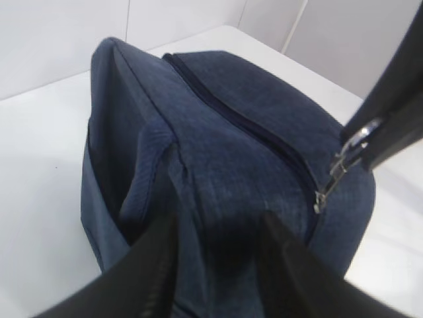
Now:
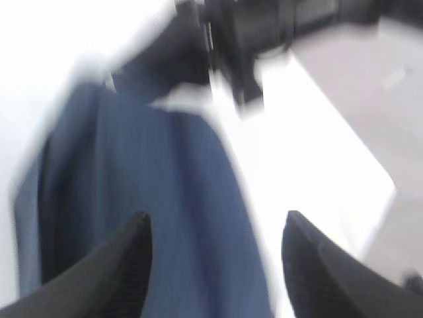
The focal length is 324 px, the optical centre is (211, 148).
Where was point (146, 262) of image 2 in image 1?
on the gripper
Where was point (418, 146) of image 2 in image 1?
out of view
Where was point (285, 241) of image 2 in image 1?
on the gripper
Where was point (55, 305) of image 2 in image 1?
on the gripper
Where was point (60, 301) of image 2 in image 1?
on the gripper
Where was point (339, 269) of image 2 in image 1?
on the gripper
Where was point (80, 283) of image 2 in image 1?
on the gripper
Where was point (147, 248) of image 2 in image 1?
on the gripper
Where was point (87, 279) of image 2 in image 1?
on the gripper
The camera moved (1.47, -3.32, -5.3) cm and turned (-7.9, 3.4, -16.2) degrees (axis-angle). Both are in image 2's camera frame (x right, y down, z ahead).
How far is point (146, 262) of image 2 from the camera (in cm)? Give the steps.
Match in image 1: it moves with the camera, so can't triangulate
Depth by eye: about 10.9 cm
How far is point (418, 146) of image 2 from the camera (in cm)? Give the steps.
Match in image 1: out of view, so can't triangulate
Depth by eye: about 84.9 cm
